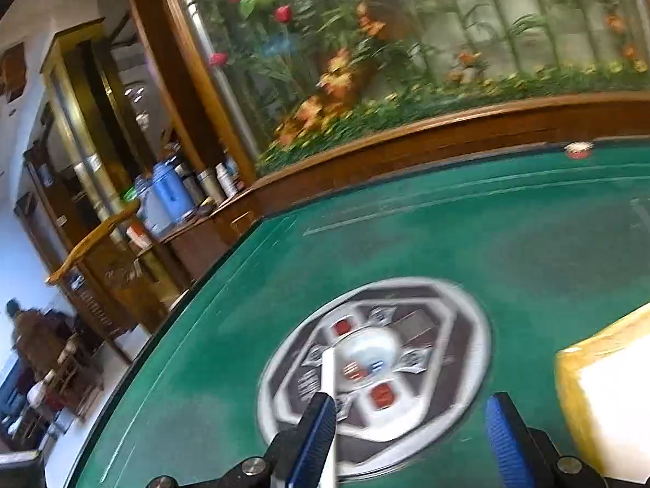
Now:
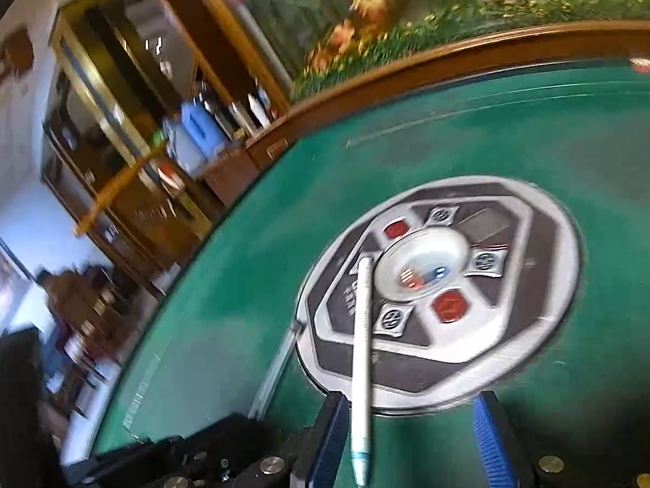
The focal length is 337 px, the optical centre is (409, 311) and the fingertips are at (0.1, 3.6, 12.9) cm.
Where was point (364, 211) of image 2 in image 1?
[317, 307]
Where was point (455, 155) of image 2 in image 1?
[398, 255]
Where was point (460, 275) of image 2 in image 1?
[392, 370]
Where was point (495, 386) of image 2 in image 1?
[414, 459]
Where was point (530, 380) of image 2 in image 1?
[442, 454]
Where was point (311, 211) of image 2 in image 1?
[272, 299]
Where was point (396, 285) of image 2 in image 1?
[341, 376]
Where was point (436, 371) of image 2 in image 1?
[369, 448]
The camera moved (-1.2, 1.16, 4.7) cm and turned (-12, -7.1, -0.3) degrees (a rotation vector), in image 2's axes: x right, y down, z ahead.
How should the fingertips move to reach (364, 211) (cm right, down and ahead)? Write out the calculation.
Match in image 1: (317, 307)
Lens distortion: too large to triangulate
Estimated depth ≈ 28.0 cm
Right of the camera ≈ -3.9 cm
Down from the camera ≈ -8.6 cm
Offset = (right, down, depth) − fingertips = (-3.9, -8.6, 28.0) − (0.1, 3.6, 12.9) = (-4.0, -12.2, 15.1) cm
Between the fingers? no
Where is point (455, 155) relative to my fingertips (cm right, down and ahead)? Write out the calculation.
Match in image 1: (398, 255)
Lens distortion: too large to triangulate
Estimated depth ≈ 28.3 cm
Right of the camera ≈ 4.2 cm
Down from the camera ≈ -14.3 cm
Offset = (right, down, depth) − fingertips = (4.2, -14.3, 28.3) − (0.1, 3.6, 12.9) = (4.1, -17.9, 15.4) cm
Between the fingers? no
